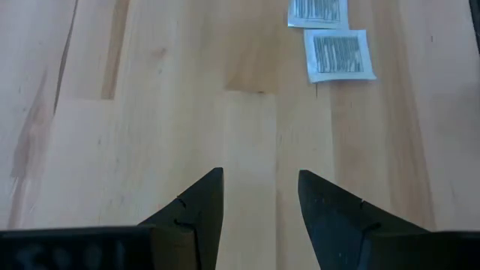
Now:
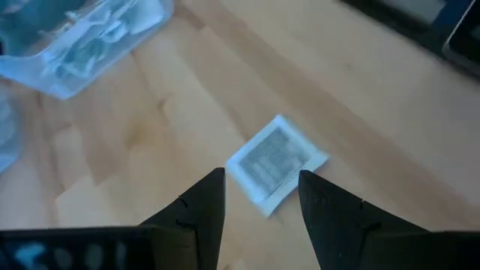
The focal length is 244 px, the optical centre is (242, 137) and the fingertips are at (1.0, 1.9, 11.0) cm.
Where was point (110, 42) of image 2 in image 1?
out of view
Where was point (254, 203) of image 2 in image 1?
[308, 69]
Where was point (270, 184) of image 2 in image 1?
[327, 66]
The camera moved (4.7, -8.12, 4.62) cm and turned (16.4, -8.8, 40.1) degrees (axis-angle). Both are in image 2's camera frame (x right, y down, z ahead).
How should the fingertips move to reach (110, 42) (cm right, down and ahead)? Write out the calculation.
Match in image 1: out of view, so can't triangulate
Depth ≈ 27.7 cm
Right of the camera ≈ -15.1 cm
Down from the camera ≈ -10.9 cm
From the fingertips = (right, down, depth) − fingertips = (-15.1, -10.9, 27.7) − (1.0, 1.9, 11.0) = (-16.1, -12.8, 16.7) cm
Is that point where the fingertips would close? no
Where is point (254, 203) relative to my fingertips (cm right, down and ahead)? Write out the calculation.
Match in image 1: (308, 69)
Lens distortion: small
Without the rotation = (308, 69) rotated by (-16.4, 8.8, -40.1) degrees = (306, 96)
Disparity in y = 96 − 203 = -107 px
Pixels from centre = 96 − 137 = -41 px
Depth = (focal length × move down − pixels from centre × move ahead) / disparity = (244 × (-8.12) − (-41) × 4.62) / (-107) = (-1981.28 − (-189.42)) / (-107) = -1791.86 / (-107) = 16.7 cm
Right of the camera = (x − centre x) × depth / focal length = (254 − 242) × 16.7 / 244 = 0.8 cm
Down from the camera = (y − centre y) × depth / focal length = (203 − 137) × 16.7 / 244 = 4.5 cm
From the fingertips = (right, down, depth) − fingertips = (0.8, 4.5, 16.7) − (1.0, 1.9, 11.0) = (-0.2, 2.6, 5.7) cm
Is that point where the fingertips would close? no
